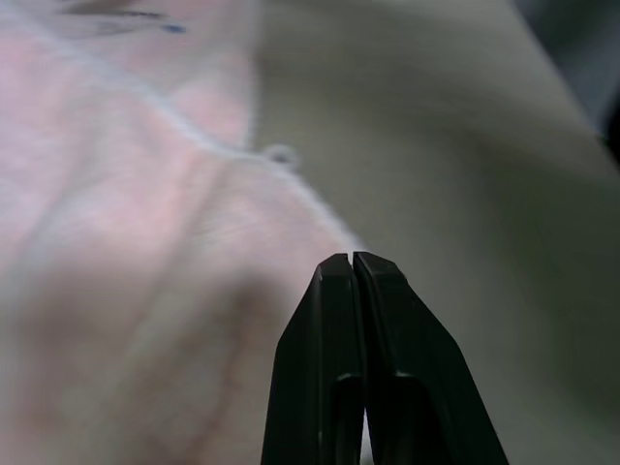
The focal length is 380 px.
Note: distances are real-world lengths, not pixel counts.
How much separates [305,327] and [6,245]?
0.122 meters

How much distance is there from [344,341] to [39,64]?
0.214 m

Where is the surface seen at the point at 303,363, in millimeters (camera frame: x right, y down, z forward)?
(-1, 22, 63)

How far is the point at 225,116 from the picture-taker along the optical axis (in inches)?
8.21

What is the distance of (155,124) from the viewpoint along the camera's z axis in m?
0.170

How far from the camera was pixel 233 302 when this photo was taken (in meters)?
0.123

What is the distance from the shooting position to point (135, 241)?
0.133m

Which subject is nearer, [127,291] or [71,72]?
[127,291]

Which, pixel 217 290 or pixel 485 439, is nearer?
pixel 485 439

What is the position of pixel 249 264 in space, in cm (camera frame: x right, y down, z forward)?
(-2.1, 1.1, 13.1)

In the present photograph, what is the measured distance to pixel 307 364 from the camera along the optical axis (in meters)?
0.063

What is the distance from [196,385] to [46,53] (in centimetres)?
18.7

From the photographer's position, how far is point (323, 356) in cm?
6.2

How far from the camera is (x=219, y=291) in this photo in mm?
125

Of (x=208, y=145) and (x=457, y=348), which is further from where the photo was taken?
(x=208, y=145)

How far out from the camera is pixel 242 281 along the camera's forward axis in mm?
127

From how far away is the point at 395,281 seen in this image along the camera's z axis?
0.254ft

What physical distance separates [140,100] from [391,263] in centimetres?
14.8

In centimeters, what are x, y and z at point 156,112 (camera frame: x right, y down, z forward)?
(-7.0, -5.6, 17.4)

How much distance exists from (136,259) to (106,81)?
0.101m

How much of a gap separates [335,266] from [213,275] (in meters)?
0.058

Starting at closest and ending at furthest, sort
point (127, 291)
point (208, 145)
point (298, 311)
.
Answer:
1. point (298, 311)
2. point (127, 291)
3. point (208, 145)

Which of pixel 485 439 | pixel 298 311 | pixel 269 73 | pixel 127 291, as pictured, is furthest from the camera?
pixel 269 73
